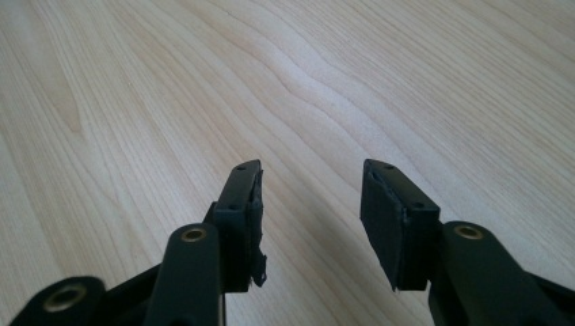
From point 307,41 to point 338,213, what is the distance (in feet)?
0.330

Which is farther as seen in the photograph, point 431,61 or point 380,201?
point 431,61

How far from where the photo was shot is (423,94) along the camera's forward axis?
0.152 m

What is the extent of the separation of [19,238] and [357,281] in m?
0.169

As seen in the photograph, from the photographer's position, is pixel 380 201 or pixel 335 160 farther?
pixel 335 160

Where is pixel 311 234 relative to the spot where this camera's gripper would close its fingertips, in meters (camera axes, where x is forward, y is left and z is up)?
(0.023, -0.002, -0.026)

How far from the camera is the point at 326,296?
12.7cm

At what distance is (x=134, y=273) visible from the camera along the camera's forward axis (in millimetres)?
138

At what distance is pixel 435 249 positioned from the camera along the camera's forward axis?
6.8cm

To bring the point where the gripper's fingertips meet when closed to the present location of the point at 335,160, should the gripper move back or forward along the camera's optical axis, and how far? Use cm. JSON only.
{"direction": "forward", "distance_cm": 3.3}

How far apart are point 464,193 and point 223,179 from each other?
11.4 centimetres

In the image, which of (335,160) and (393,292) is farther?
(335,160)

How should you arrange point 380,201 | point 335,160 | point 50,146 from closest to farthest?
point 380,201, point 335,160, point 50,146

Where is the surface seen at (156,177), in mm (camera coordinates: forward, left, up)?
(153, 68, -8)

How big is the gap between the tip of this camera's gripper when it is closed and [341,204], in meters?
0.034

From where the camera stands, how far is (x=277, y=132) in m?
0.154

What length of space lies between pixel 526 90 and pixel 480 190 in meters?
0.060

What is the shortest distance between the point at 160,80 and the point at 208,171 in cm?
6.6

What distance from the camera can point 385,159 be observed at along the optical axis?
0.471ft

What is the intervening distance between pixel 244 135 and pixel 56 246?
0.359ft

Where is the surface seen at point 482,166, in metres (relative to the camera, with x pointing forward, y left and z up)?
(0.137, -0.091, -0.002)

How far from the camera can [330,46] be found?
6.61 inches

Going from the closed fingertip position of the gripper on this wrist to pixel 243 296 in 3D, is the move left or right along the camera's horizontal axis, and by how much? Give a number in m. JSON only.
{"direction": "left", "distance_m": 0.028}

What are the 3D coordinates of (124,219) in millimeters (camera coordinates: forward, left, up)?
(147, 82, -28)

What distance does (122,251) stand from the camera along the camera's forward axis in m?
0.142

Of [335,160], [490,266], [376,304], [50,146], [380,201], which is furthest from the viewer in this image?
[50,146]

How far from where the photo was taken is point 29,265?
0.145 metres
